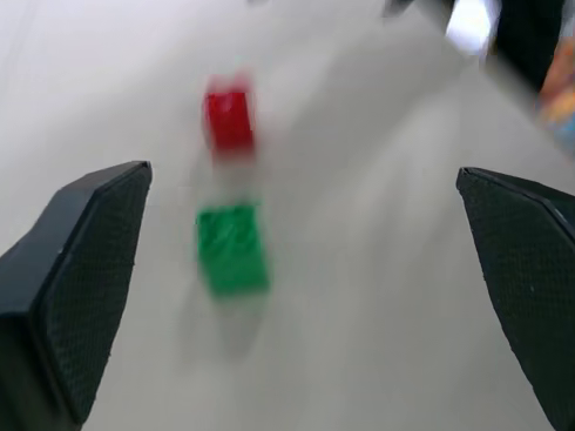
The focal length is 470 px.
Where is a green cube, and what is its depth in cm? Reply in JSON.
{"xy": [231, 254], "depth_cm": 22.2}
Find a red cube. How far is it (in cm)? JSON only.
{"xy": [229, 120], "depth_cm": 31.3}
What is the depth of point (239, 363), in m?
0.21
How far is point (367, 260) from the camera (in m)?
0.25
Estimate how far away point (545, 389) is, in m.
0.07
